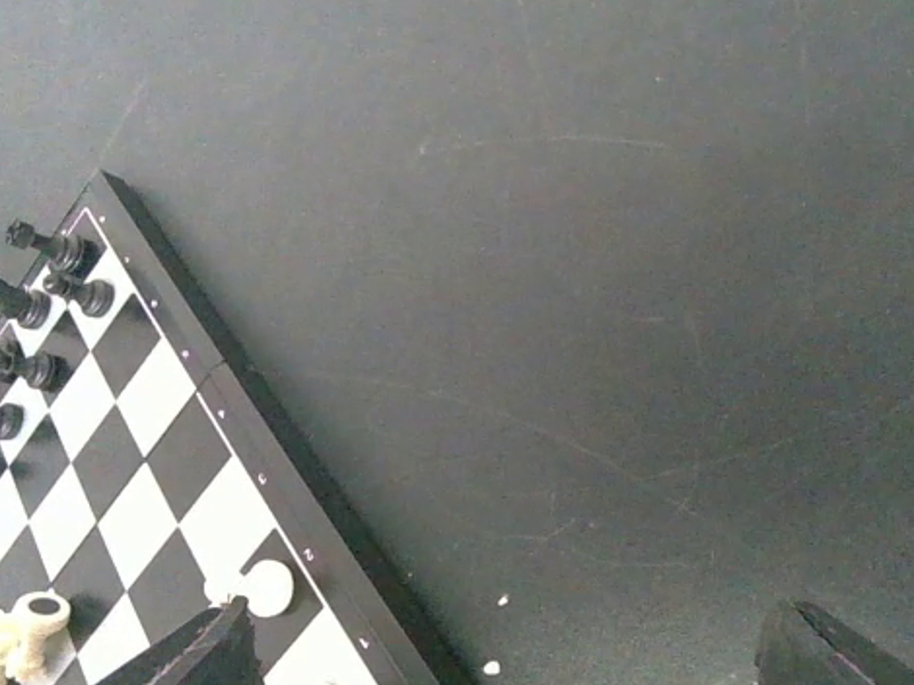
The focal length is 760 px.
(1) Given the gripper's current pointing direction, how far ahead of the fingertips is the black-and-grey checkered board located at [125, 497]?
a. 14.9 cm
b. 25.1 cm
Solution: a.
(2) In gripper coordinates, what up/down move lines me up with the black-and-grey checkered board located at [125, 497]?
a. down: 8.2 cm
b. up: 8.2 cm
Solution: a.
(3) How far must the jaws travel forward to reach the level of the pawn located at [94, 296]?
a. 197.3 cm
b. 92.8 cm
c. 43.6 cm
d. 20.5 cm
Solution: d.
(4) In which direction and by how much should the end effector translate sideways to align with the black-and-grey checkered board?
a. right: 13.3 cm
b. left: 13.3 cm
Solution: b.
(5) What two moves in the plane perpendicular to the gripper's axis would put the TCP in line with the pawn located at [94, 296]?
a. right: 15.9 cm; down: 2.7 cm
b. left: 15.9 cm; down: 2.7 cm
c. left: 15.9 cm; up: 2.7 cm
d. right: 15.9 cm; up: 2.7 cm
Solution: b.
